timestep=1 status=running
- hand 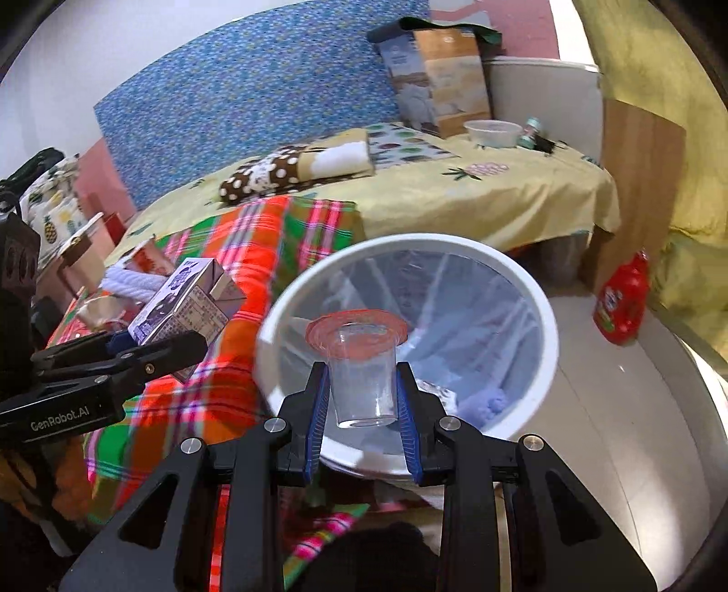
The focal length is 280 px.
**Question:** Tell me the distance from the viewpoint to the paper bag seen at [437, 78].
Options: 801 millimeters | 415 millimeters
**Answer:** 801 millimeters

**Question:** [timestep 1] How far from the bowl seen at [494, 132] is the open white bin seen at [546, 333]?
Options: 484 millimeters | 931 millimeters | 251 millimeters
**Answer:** 931 millimeters

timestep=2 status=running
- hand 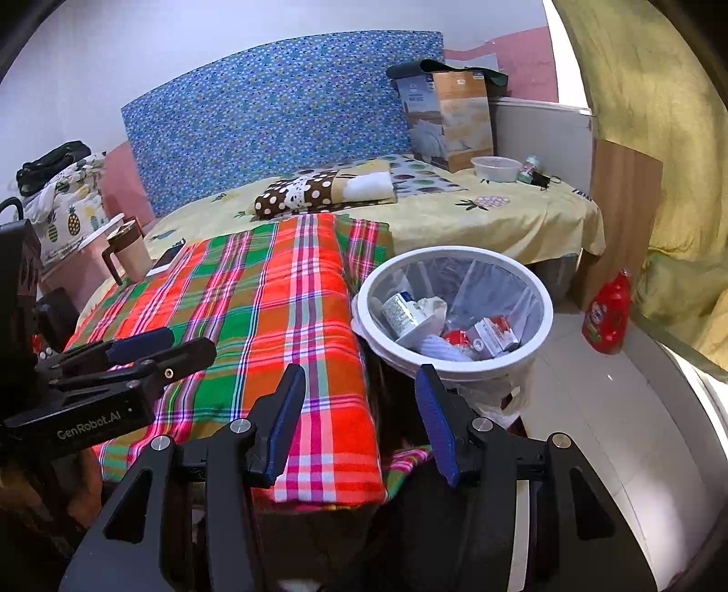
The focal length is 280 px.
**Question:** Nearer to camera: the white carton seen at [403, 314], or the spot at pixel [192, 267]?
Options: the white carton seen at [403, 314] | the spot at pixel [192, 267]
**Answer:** the white carton seen at [403, 314]

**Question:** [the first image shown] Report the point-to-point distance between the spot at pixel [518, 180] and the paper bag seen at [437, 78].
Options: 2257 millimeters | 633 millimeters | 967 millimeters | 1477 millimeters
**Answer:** 633 millimeters

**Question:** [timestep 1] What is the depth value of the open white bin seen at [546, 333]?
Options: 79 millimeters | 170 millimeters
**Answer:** 170 millimeters

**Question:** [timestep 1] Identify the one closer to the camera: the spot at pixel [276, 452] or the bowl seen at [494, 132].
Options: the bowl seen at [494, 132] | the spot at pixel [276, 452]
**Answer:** the spot at pixel [276, 452]

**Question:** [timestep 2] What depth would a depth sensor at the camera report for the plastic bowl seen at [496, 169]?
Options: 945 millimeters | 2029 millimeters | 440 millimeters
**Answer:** 945 millimeters

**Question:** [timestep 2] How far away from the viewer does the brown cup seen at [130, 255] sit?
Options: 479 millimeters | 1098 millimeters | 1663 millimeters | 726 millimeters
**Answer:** 479 millimeters

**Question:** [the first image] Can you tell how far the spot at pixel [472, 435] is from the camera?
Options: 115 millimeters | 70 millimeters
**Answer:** 70 millimeters

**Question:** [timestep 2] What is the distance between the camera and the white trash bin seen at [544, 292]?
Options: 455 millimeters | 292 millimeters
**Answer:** 292 millimeters

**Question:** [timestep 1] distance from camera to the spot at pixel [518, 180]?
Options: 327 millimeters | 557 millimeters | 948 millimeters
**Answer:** 557 millimeters

